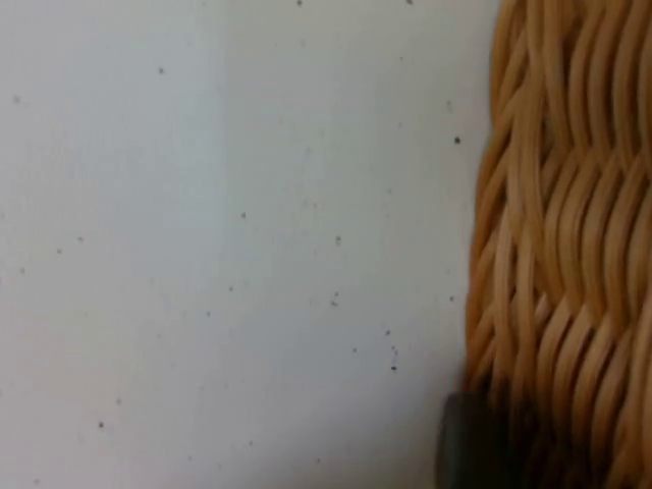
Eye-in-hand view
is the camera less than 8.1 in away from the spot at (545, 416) yes
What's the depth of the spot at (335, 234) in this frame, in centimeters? 11.0 cm
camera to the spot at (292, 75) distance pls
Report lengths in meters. 0.100 m
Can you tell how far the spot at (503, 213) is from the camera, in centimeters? 11.1 cm
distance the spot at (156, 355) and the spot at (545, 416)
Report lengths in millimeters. 64 mm
